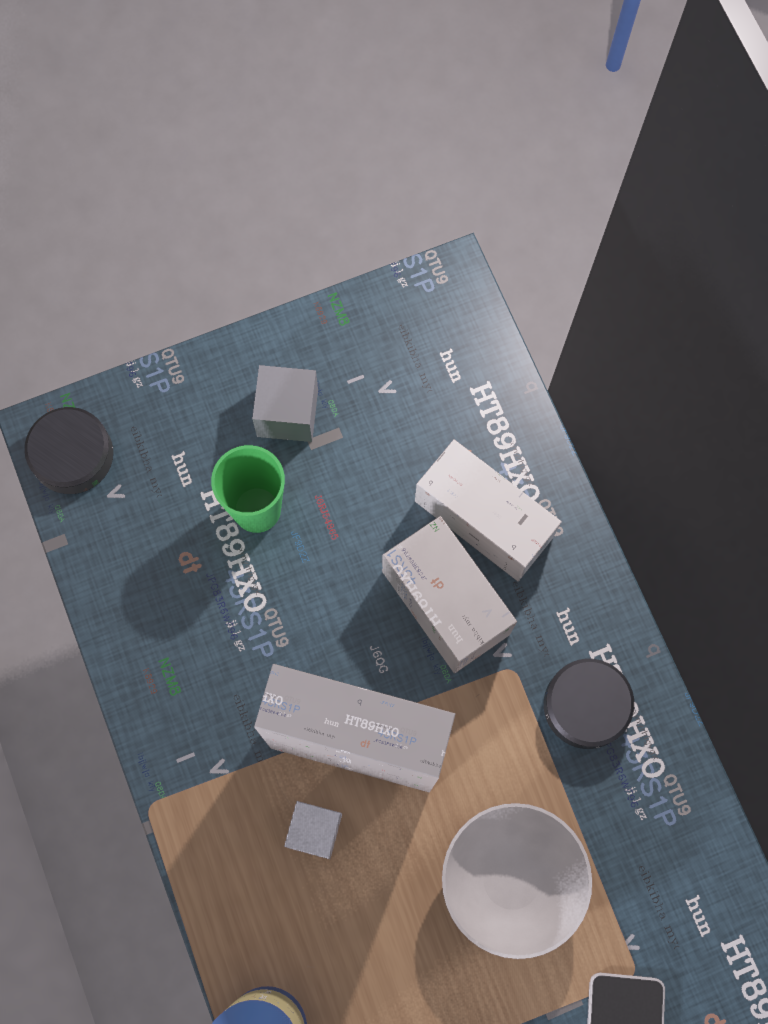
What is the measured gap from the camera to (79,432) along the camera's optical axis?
4.570 ft

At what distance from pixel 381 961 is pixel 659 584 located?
0.889m

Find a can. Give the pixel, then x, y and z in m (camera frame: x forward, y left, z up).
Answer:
(69, 450), at (1.388, 0.317, 0.062)

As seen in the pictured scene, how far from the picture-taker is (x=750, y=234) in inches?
50.69

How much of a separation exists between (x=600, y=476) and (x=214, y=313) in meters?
0.753

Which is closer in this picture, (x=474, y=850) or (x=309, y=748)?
(x=309, y=748)

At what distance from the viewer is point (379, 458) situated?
142.5cm

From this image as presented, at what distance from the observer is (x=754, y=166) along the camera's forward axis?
4.027ft

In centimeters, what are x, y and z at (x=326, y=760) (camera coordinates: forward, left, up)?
(129.8, 5.4, -23.4)

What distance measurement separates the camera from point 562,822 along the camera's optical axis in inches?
50.40

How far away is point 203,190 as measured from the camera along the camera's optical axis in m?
2.465

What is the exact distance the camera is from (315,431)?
1.432 metres

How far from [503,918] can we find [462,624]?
0.920 feet

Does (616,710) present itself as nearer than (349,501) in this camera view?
Yes

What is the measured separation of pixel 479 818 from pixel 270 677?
26.5 cm

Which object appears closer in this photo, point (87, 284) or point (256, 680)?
point (256, 680)

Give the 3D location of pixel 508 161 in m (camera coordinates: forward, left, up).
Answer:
(2.485, -0.225, 0.632)

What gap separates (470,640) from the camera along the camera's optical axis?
130.0 centimetres
